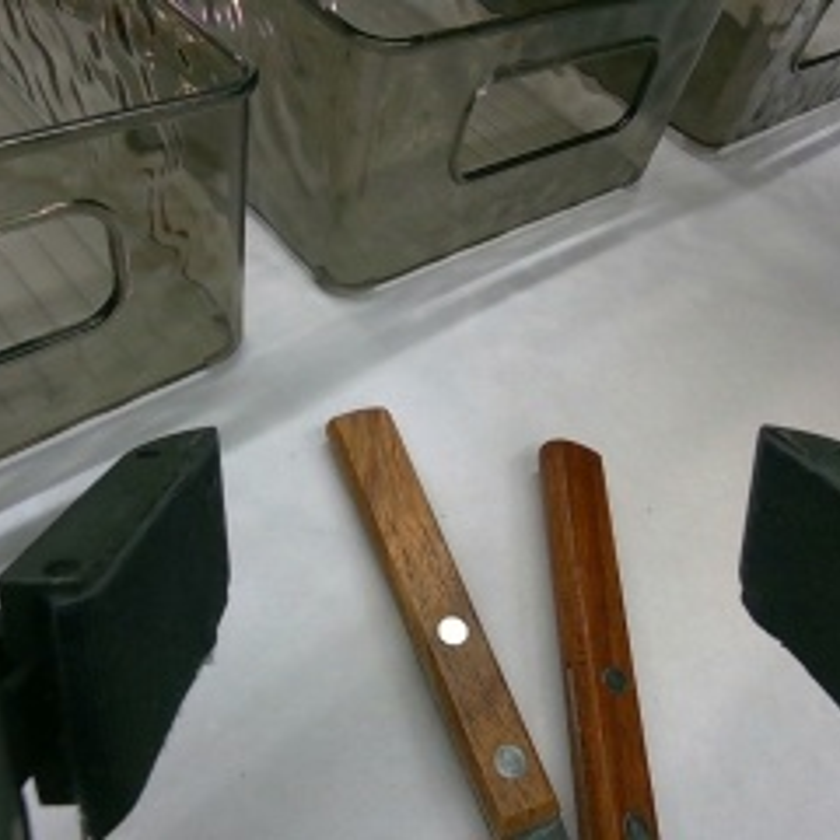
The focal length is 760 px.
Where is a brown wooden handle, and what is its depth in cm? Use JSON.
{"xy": [610, 761], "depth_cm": 14.1}
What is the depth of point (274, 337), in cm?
20.8
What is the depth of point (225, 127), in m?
0.147
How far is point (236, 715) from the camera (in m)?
0.145
